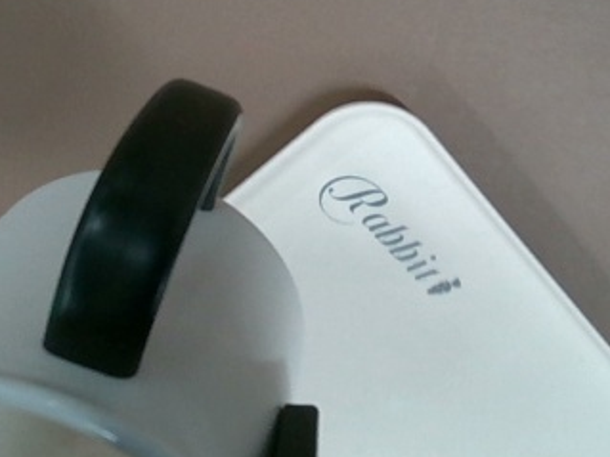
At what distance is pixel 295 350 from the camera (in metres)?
0.174

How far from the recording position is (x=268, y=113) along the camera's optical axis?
0.331m

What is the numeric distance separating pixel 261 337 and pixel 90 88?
8.04 inches

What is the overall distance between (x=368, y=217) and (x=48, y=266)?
0.224 m

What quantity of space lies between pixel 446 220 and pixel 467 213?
0.011 m

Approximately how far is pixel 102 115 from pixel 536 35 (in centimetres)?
19.4

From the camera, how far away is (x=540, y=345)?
39.2 centimetres

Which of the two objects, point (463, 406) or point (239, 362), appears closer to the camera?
point (239, 362)

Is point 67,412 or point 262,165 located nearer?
point 67,412

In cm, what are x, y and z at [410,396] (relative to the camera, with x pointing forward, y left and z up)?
(40.4, -5.7, -9.1)

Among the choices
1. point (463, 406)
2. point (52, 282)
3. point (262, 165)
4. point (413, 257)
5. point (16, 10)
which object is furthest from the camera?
point (463, 406)

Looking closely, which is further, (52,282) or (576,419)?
(576,419)

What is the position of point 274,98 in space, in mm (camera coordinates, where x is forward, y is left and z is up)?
(328, 14, 58)

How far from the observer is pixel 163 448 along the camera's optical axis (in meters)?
0.116

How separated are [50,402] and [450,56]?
10.02 inches

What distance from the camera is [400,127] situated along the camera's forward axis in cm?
33.0

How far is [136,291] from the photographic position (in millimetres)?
115

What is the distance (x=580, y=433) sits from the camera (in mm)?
421

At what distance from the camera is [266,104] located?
328 mm

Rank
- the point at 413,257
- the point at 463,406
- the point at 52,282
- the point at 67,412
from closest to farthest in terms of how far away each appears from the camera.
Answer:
1. the point at 67,412
2. the point at 52,282
3. the point at 413,257
4. the point at 463,406

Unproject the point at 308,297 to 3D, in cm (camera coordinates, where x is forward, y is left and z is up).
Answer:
(37.2, -0.2, -3.4)

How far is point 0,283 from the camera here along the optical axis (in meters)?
0.137

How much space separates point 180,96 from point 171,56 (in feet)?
0.657
